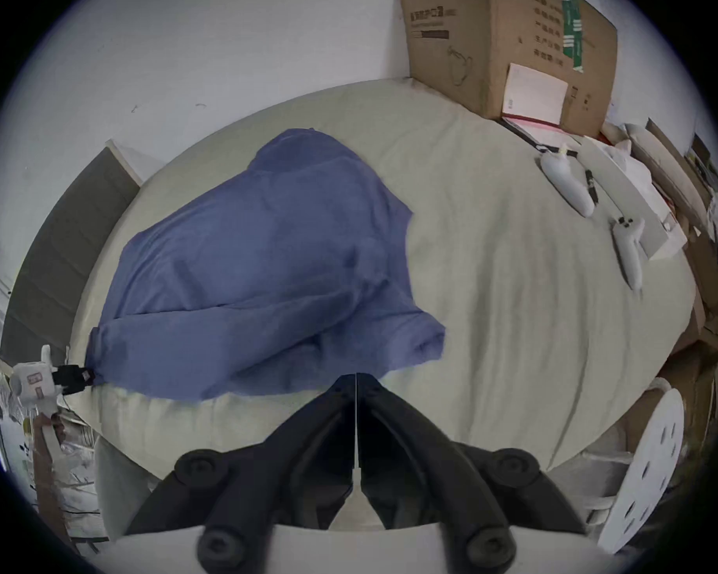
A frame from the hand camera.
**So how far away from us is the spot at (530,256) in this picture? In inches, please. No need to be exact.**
About 8 in

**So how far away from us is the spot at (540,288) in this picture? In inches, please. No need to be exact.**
About 7 in

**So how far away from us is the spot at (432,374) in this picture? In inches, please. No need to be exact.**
About 7 in

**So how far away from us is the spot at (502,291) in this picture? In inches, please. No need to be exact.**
About 7 in

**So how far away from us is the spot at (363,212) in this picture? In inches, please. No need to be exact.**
About 10 in

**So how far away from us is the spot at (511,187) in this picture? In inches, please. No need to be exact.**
About 10 in

